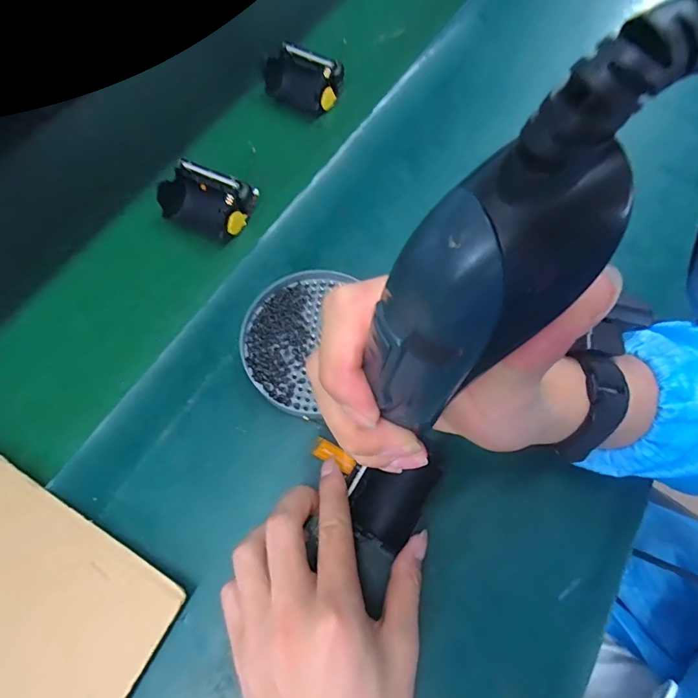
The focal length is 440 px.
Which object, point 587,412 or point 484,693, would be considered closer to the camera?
point 587,412

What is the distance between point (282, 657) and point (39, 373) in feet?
0.94

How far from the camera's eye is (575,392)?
21.6 cm

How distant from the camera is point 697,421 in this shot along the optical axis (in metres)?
0.24

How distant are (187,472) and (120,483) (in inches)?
1.77

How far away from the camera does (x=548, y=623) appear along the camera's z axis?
280mm

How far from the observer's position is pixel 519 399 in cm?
15.0

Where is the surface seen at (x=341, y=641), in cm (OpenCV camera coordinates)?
(-0.4, 14.0, 20.9)

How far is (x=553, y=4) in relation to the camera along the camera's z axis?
538 millimetres

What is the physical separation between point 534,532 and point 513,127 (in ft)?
1.68

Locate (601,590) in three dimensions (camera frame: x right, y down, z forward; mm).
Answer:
(165, 158, 285)

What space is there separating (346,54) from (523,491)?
484 mm

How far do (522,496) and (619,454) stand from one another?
72 millimetres

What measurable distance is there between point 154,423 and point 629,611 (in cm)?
40.2

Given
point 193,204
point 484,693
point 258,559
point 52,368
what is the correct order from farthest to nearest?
point 193,204, point 52,368, point 484,693, point 258,559

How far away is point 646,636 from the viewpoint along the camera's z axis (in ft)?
1.10

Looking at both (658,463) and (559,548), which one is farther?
(559,548)

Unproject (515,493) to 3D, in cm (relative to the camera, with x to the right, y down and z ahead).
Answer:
(11.7, 10.2, 30.7)

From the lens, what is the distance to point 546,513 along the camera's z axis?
11.79 inches

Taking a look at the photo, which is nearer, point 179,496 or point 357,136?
point 179,496

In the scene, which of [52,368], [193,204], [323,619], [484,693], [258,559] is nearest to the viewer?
[323,619]

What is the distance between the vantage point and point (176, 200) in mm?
396

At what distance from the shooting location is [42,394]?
34.0cm
